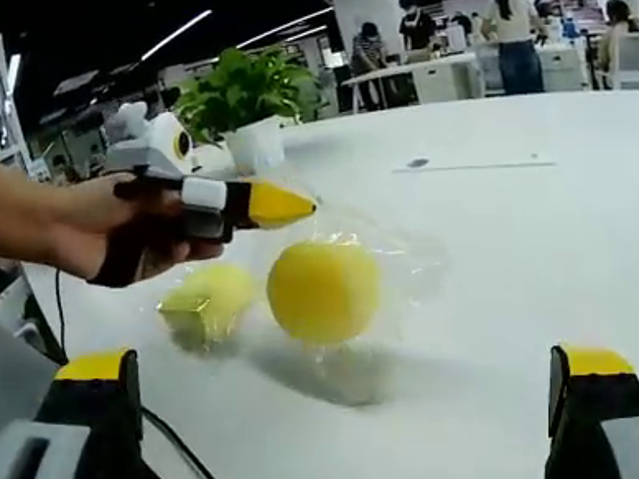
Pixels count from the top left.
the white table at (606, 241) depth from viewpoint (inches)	11.2
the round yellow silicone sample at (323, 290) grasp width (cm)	8.7
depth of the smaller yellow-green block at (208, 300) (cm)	32.0
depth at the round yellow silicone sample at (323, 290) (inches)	9.5
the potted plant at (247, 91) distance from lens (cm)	78.0
